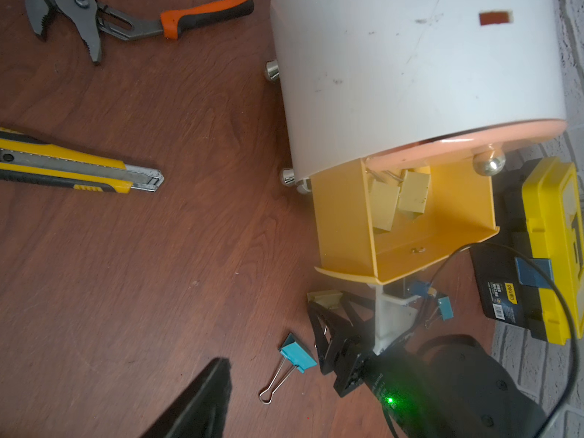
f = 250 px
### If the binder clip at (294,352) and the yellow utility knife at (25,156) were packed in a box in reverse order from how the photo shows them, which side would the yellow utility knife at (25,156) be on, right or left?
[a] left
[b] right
b

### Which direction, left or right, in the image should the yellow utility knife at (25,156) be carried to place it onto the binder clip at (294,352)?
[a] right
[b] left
a

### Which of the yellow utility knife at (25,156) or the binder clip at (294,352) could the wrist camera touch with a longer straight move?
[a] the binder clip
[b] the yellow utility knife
a

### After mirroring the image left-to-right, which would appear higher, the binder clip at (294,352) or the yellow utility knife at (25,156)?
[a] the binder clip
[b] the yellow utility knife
b

